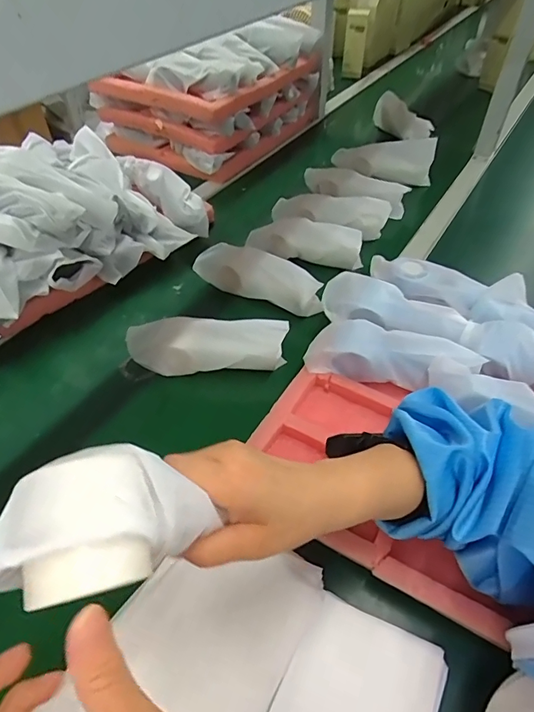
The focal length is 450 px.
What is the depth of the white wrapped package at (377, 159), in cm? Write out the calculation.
Edges: (330, 159), (434, 159)
Actual size ~ 21.5 cm
Size in the image = 434 - 330 = 104 px
Distance = focal length * actual size / size in the image = 450 * 21.5 / 104 = 93.0 cm
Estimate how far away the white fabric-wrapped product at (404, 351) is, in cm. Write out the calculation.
Edges: (312, 339), (478, 372)
Actual size ~ 20.4 cm
Size in the image = sqrt((478 - 312)**2 + (372 - 339)**2) = 169 px
Distance = focal length * actual size / size in the image = 450 * 20.4 / 169 = 54.3 cm
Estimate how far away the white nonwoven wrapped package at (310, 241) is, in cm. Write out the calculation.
Edges: (247, 238), (360, 259)
Actual size ~ 19.2 cm
Size in the image = sqrt((360 - 247)**2 + (259 - 238)**2) = 115 px
Distance = focal length * actual size / size in the image = 450 * 19.2 / 115 = 75.1 cm
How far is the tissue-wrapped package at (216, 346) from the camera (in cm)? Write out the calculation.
Edges: (126, 346), (281, 346)
Actual size ~ 20.2 cm
Size in the image = 281 - 126 = 155 px
Distance = focal length * actual size / size in the image = 450 * 20.2 / 155 = 58.6 cm
